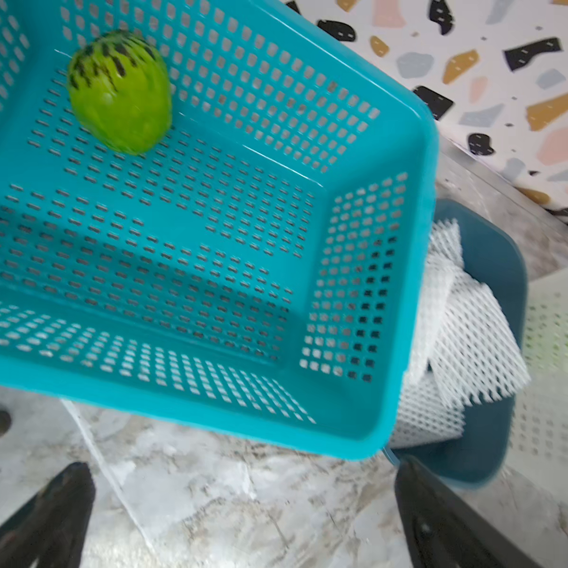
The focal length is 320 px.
What's the distance to the smooth green fruit at (x=119, y=91) from the camera position?
~0.211m.
What's the minimum gripper opening that fits around the smooth green fruit at (x=119, y=91)?
~0.067m.
